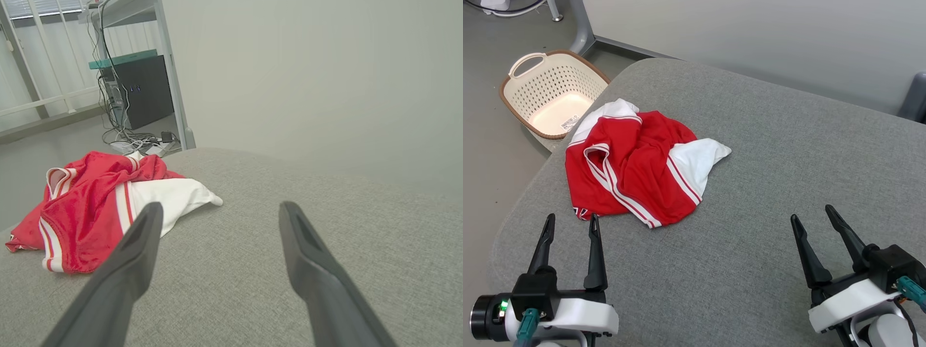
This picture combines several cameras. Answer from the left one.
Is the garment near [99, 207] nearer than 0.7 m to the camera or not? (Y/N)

Y

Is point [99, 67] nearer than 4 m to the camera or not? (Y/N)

Y

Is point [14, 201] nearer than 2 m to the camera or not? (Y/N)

Y

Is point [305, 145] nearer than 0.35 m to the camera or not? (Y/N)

N

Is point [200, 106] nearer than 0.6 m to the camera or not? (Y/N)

N

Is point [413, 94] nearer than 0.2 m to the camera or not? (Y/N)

N

